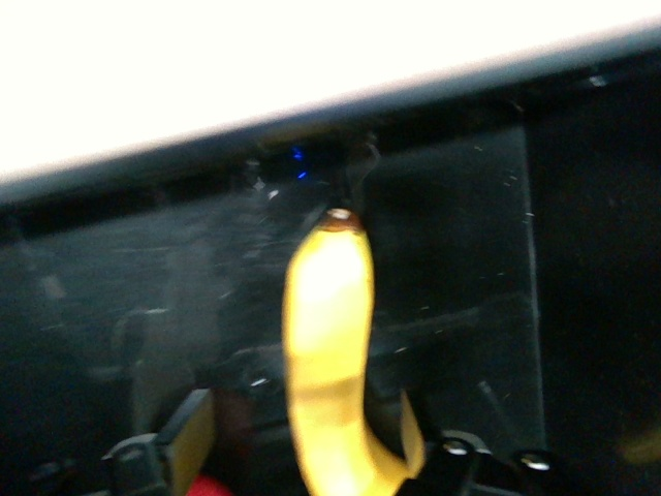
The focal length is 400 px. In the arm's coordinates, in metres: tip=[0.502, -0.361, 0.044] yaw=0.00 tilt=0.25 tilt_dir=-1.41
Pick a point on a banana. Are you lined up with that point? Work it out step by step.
Banana: at (328, 341)
Spot straight below the gripper: (308, 389)
Gap right in the image ≈ 0.009 m
Gap up in the image ≈ 0.024 m
Image right, in the arm's axes = (cos(yaw), sin(yaw)) = (cos(0.00), sin(0.00)) = (1.000, 0.000)
Image up, in the arm's axes = (-sin(yaw), cos(yaw)) = (0.000, 1.000)
Move = gap right * image right + gap up * image up = 0.009 * (1.000, 0.000) + 0.024 * (0.000, 1.000) = (0.009, 0.024) m
New position = tip + move = (0.502, -0.361) + (0.009, 0.024) = (0.511, -0.337) m
Distance to move = sqrt(0.009^2 + 0.024^2) = 0.026 m
Lined up (within 0.02 m)? 0.026 >= 0.02, so no
